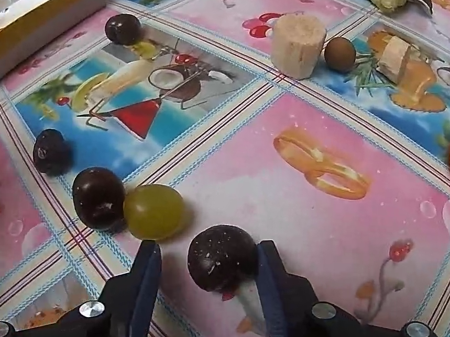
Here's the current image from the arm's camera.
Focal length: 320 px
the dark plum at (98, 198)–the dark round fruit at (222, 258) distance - 2.2 inches
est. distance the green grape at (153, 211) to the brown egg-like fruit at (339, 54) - 5.8 inches
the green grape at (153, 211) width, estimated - 1.0 inches
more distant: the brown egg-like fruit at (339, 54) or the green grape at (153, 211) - the brown egg-like fruit
